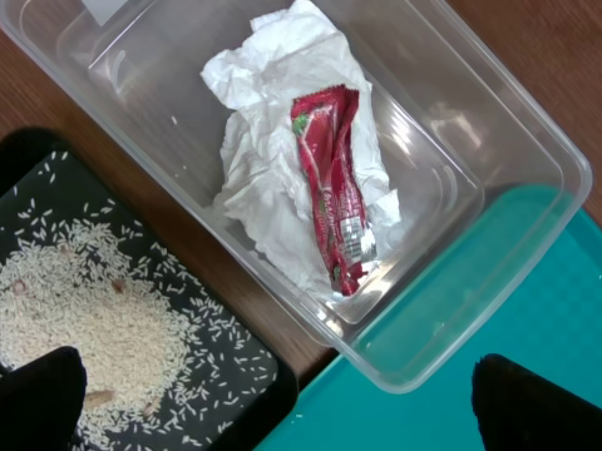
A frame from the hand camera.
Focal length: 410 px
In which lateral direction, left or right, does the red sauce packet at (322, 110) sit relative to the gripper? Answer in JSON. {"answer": "right"}
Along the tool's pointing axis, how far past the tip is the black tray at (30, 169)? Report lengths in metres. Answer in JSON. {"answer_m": 0.219}
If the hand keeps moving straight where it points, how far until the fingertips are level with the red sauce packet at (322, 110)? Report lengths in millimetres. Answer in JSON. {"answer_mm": 209}
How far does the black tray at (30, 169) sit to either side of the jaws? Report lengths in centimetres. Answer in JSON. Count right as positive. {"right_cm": -18.7}
